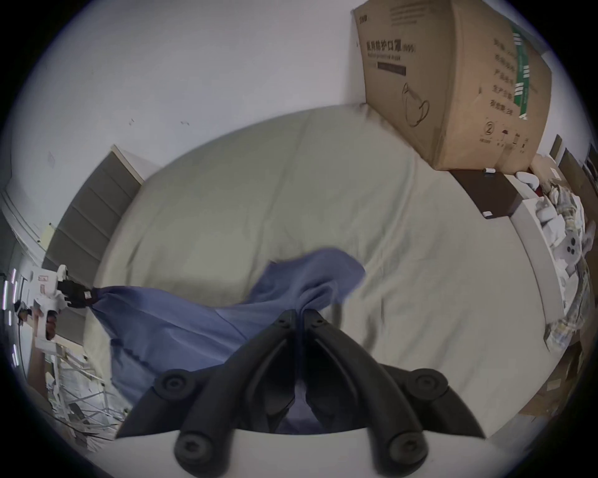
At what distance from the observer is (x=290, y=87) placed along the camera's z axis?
62.2cm

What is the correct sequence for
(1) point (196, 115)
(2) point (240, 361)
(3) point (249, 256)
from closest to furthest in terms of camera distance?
(2) point (240, 361)
(3) point (249, 256)
(1) point (196, 115)

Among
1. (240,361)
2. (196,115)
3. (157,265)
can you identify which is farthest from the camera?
(196,115)

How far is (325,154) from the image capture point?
0.438 metres

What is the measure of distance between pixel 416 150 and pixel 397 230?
308mm

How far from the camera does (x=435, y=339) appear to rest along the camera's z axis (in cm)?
17.0

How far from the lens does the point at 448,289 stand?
7.83 inches

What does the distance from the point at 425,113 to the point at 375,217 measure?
32.5 cm

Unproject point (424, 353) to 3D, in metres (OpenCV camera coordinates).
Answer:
(0.170, 0.154, 0.165)

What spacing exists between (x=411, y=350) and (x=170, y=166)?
48.13 inches

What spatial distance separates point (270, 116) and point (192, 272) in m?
0.799

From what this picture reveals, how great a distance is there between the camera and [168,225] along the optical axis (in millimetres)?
450

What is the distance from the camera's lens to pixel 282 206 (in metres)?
0.362

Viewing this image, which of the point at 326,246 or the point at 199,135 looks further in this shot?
the point at 199,135

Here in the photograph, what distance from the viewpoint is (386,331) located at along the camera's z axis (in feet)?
0.649

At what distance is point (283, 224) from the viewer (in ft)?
1.103

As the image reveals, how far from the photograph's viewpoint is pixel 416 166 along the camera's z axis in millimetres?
347

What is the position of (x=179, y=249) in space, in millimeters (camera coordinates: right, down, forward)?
(-298, 25, 378)

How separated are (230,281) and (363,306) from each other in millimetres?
223

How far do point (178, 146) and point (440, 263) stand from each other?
1.244 m

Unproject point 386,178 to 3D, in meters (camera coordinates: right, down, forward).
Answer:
(0.192, -0.132, 0.341)

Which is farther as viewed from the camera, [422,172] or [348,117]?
[348,117]

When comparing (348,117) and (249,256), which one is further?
(348,117)
